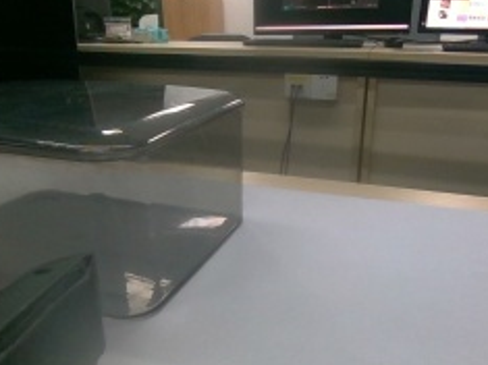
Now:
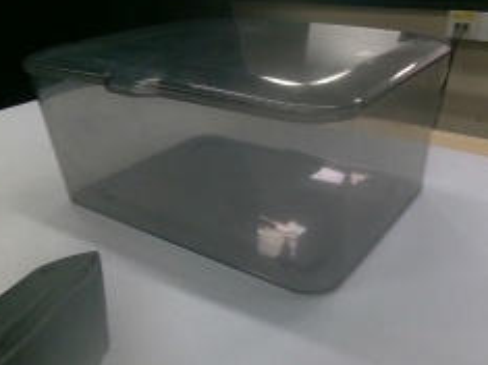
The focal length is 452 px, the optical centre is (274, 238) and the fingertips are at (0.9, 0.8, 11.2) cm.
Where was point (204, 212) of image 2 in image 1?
[26, 257]
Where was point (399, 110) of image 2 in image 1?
[207, 153]
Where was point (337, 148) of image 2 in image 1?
[145, 188]
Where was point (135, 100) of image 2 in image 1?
out of view
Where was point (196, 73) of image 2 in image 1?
[0, 125]
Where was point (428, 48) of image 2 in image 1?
[228, 100]
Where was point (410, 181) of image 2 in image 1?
[229, 215]
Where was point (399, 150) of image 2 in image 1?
[214, 188]
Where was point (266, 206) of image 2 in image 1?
[87, 246]
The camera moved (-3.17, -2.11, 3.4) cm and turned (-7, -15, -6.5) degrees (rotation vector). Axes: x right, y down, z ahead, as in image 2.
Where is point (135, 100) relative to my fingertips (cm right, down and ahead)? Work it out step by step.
In image 1: out of view, so can't triangulate
Depth ~ 24.3 cm
Right of the camera = (x - centre x) * depth / focal length = (135 - 274) * 24.3 / 452 = -7.5 cm
Down from the camera = (y - centre y) * depth / focal length = (100 - 238) * 24.3 / 452 = -7.4 cm
Offset = (right, down, depth) - fingertips = (-7.5, -7.4, 24.3) - (0.9, 0.8, 11.2) = (-8.4, -8.2, 13.1) cm
Between the fingers? no
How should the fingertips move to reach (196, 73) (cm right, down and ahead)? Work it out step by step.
In image 1: (0, 125)
Lens distortion: small
Without the rotation = (0, 125) rotated by (7, 15, 6.5) degrees = (151, 58)
Parallax in x = 151 - 196 = -45 px
Pixels from centre = 151 - 274 = -123 px
Depth = (focal length * move right - pixels from centre * move ahead) / parallax = (452 * (-3.17) - (-123) * 3.4) / (-45) = (-1432.84 - (-418.2)) / (-45) = -1014.64 / (-45) = 22.5 cm
Right of the camera = (x - centre x) * depth / focal length = (196 - 274) * 22.5 / 452 = -3.9 cm
Down from the camera = (y - centre y) * depth / focal length = (73 - 238) * 22.5 / 452 = -8.2 cm
Offset = (right, down, depth) - fingertips = (-3.9, -8.2, 22.5) - (0.9, 0.8, 11.2) = (-4.8, -9.0, 11.3) cm
Between the fingers? no
